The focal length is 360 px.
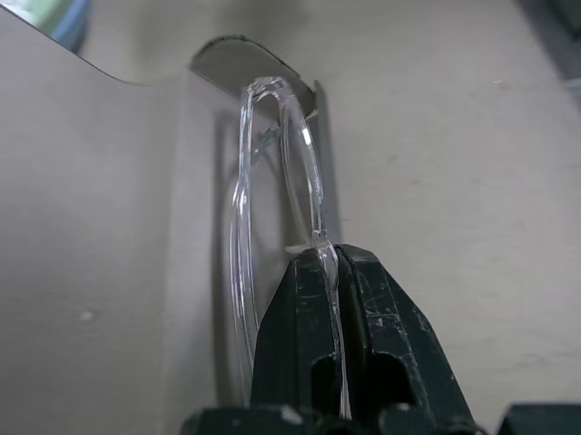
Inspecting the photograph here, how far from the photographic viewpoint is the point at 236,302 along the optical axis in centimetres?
10.4

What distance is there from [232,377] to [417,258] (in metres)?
0.087

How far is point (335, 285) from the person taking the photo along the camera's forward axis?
3.41 inches

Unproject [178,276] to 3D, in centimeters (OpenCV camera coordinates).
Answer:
(-3.5, 1.8, 11.3)

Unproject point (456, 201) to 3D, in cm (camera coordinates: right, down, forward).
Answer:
(7.3, -0.7, 15.8)

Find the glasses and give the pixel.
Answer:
[278,182]

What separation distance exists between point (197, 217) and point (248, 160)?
0.027 metres

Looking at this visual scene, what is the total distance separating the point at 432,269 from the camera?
0.479ft

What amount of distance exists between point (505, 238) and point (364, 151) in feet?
0.234

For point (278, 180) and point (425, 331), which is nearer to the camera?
point (425, 331)

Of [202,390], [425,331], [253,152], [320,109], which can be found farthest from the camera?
[320,109]

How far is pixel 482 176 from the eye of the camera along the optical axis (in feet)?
0.536

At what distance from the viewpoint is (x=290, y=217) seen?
133mm

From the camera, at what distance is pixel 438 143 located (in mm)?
169

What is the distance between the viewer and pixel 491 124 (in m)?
0.175

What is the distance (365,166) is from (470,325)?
0.257 feet

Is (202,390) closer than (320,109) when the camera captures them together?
Yes

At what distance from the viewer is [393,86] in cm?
18.1
